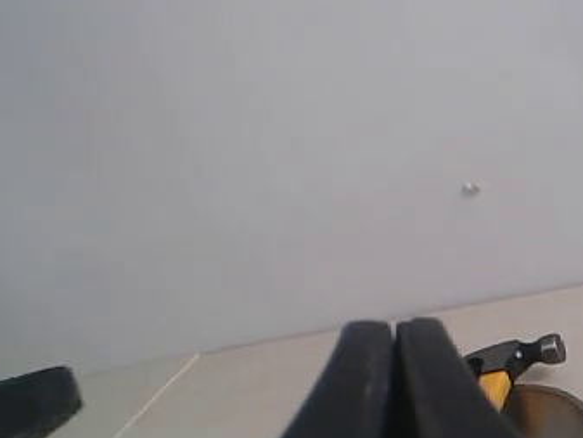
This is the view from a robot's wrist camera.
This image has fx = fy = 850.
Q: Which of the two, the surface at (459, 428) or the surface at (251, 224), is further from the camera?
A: surface at (251, 224)
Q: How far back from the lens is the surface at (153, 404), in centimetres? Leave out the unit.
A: 112.2
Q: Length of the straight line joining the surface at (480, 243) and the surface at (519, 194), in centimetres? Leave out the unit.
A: 7.8
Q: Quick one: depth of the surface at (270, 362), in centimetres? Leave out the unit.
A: 104.6
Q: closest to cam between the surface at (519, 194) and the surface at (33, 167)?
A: surface at (519, 194)
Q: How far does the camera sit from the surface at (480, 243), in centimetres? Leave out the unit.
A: 84.1
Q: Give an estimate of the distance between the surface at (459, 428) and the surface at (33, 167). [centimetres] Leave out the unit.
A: 107.4
